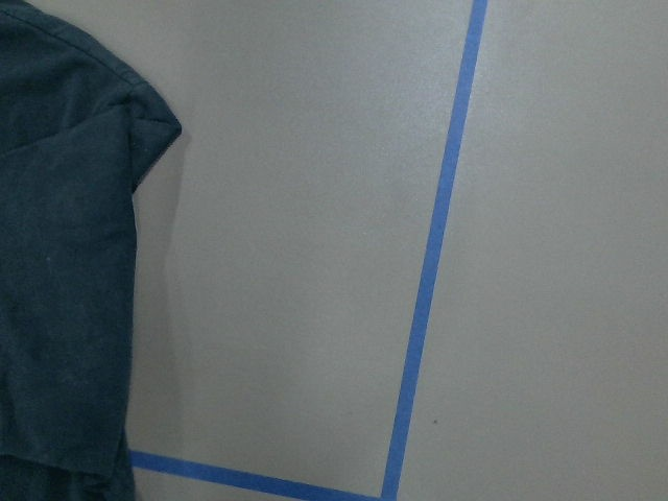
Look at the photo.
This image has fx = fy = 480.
I wonder if the surface at [627, 165] is further away from the camera than the surface at [31, 440]. Write 1 for yes and 0 for no. 1
distance from camera to the surface at [25, 428]? No need to be exact. 283 millimetres
Determine the distance from the surface at [307, 101] to the surface at [25, 428]. No need to be exact. 267 millimetres
How far is the surface at [44, 191] from me, looking through this camera? No need to be exact. 311 millimetres
Using depth, how far is the surface at [627, 165] from the surface at [220, 276]? No need to be exact. 283 millimetres
In this picture, how far from the camera is the surface at [307, 101]? No need to be exact. 327 millimetres
